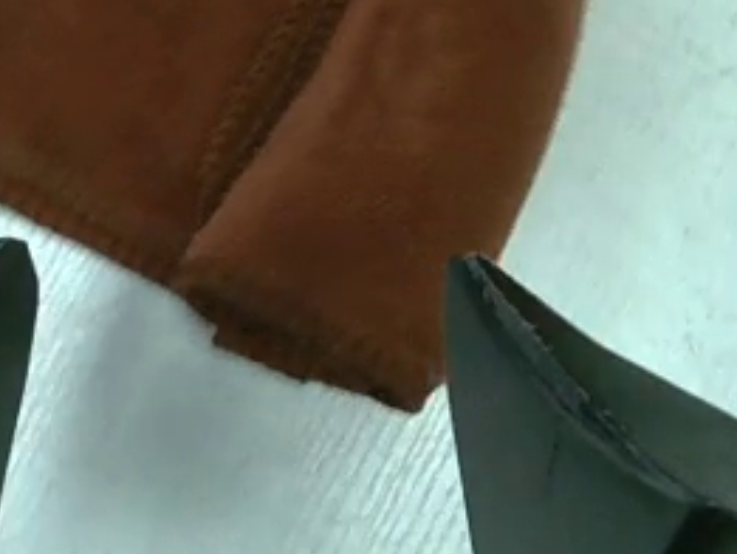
What's the distance from my viewpoint to pixel (x=537, y=464)? -> 9.9 centimeters.
Estimate depth: pixel (x=690, y=436). -> 8.8 centimeters.
Pixel (x=543, y=453) to pixel (x=238, y=241), how far? -> 11.9 centimeters.
How far does pixel (x=74, y=83) sit from pixel (x=537, y=464)? -> 18.8 centimeters.
Does pixel (x=238, y=241) lie farther from the camera than pixel (x=679, y=80)? -> No.
Pick the farther one: pixel (x=543, y=453) or pixel (x=179, y=105). -> Pixel (x=179, y=105).
depth from camera for pixel (x=74, y=83) -> 25.6 centimeters.
